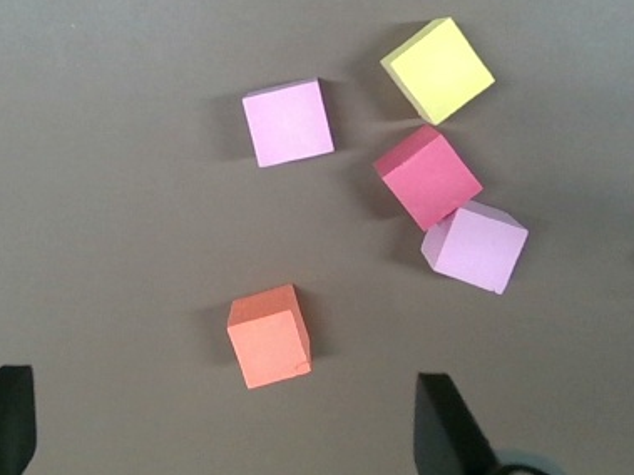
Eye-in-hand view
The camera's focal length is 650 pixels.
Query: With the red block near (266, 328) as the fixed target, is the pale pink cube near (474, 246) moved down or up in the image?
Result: Down.
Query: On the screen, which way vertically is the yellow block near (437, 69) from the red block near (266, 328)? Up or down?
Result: Up.
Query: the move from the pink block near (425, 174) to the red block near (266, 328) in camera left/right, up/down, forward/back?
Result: 13.1 cm to the left, 13.5 cm down, 3.1 cm forward.
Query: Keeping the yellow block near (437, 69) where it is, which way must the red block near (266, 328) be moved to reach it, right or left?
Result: Right.
